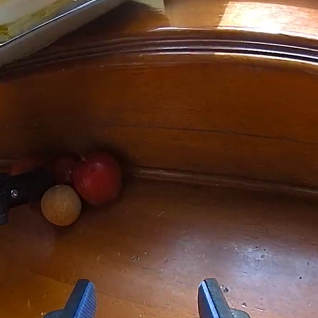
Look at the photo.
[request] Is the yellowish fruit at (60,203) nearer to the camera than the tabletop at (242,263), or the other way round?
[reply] tabletop
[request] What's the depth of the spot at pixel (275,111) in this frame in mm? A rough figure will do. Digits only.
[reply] 128
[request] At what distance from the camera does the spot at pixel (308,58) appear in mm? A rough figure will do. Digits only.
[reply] 106
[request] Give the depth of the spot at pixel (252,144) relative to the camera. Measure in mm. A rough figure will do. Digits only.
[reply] 148
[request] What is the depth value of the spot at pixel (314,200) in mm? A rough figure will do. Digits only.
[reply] 157
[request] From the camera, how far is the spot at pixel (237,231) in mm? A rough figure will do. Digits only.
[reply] 155
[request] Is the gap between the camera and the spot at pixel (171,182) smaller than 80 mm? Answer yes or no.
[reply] no
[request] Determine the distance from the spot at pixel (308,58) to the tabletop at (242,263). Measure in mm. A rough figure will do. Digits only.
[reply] 107
